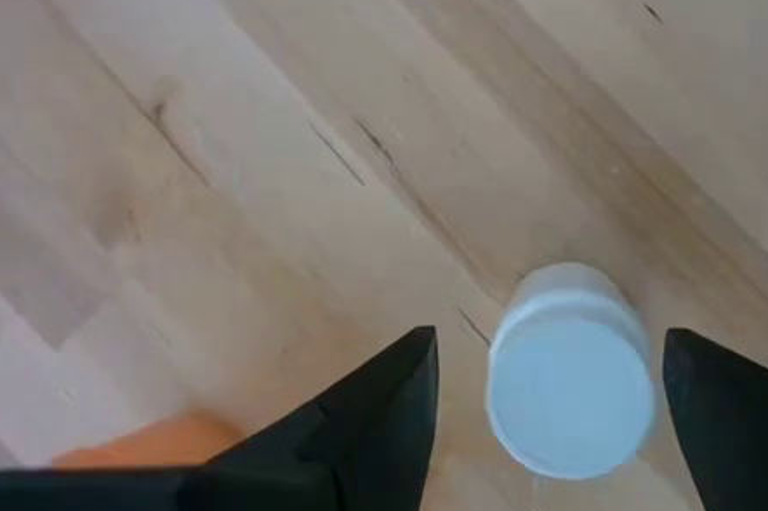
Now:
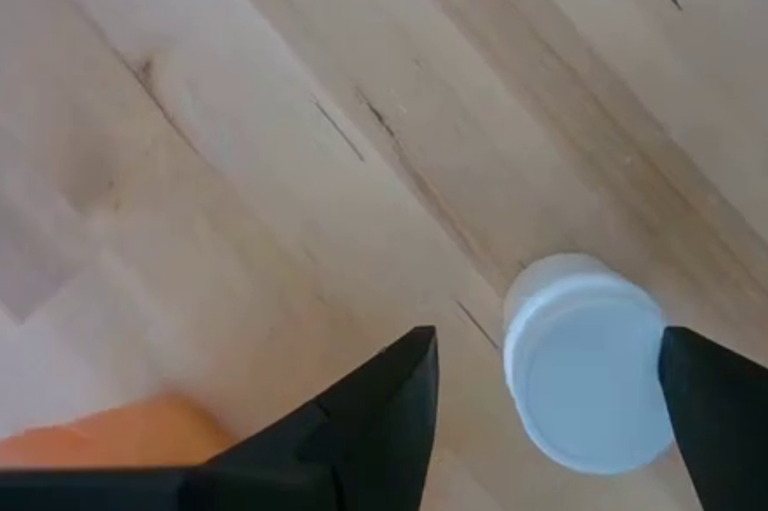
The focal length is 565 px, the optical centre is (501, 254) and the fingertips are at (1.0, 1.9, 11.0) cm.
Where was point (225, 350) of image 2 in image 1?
[244, 368]
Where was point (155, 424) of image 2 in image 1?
[183, 441]
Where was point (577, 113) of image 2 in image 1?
[567, 128]
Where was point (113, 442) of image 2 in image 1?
[140, 456]
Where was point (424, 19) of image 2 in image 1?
[416, 49]
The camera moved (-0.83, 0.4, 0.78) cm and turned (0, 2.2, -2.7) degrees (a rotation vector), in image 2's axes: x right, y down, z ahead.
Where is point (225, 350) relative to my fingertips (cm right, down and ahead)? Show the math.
Match in image 1: (244, 368)
Lens distortion: small
With the camera's turn undone = (244, 368) rotated by (0, -2.2, 2.7) degrees = (212, 357)
Shift in x = 212 - 225 = -13 px
Pixels from centre = 212 - 501 = -289 px
Depth = (focal length * move right - pixels from centre * move ahead) / shift = (565 * (-0.83) - (-289) * 0.78) / (-13) = (-468.95 - (-225.42)) / (-13) = -243.53 / (-13) = 18.7 cm
Right of the camera = (x - centre x) * depth / focal length = (225 - 501) * 18.7 / 565 = -9.1 cm
Down from the camera = (y - centre y) * depth / focal length = (350 - 254) * 18.7 / 565 = 3.2 cm
Offset = (right, down, depth) - fingertips = (-9.1, 3.2, 18.7) - (1.0, 1.9, 11.0) = (-10.1, 1.3, 7.7) cm
Would the fingertips close on that exact spot? no
